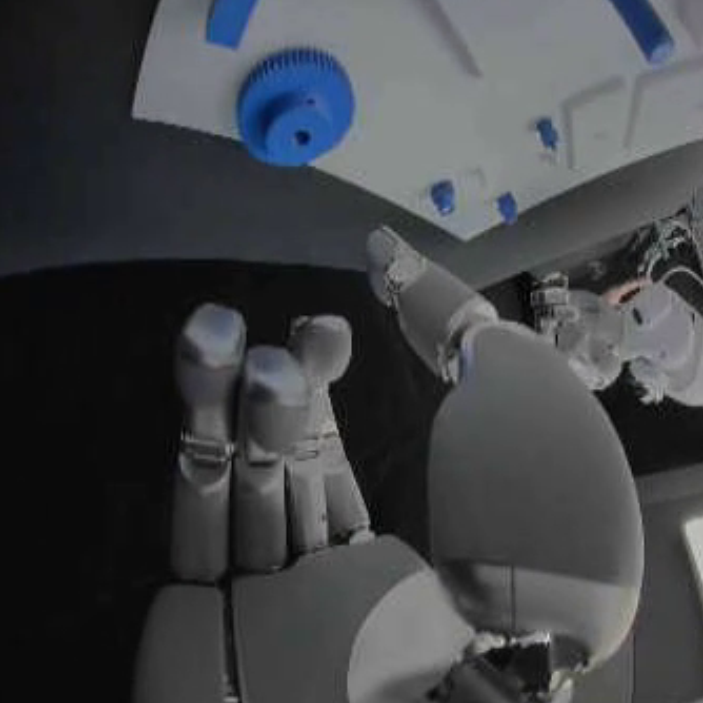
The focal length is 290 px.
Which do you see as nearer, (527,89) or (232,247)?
(527,89)

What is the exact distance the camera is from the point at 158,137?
0.124 metres

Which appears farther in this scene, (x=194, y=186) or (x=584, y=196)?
(x=584, y=196)

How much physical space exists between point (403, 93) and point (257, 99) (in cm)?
8.3

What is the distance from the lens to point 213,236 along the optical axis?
23.4 centimetres

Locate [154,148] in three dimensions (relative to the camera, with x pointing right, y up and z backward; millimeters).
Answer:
(-115, 95, -128)

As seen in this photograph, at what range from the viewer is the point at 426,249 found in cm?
41.5

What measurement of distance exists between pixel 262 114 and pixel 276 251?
187mm

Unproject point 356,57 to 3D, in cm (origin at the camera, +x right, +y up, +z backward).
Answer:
(0.0, 11.7, -11.4)

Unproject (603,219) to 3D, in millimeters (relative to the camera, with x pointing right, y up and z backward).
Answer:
(476, 215, -393)

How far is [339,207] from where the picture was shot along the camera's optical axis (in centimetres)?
25.5

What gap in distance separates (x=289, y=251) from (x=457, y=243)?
258 mm

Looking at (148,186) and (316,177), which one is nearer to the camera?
(148,186)

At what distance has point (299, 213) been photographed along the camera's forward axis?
24.8 centimetres

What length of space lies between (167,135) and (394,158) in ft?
0.507

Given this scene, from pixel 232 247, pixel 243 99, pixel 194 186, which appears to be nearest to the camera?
pixel 243 99

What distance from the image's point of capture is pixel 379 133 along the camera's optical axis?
0.557 feet

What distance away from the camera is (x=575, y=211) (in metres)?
0.347

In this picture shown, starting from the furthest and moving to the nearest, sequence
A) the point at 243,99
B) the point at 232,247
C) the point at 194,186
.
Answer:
the point at 232,247
the point at 194,186
the point at 243,99

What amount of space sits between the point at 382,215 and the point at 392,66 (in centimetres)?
16.7

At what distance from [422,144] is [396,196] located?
62 mm

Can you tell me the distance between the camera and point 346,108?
0.128 m

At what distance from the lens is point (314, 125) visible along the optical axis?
0.125 metres
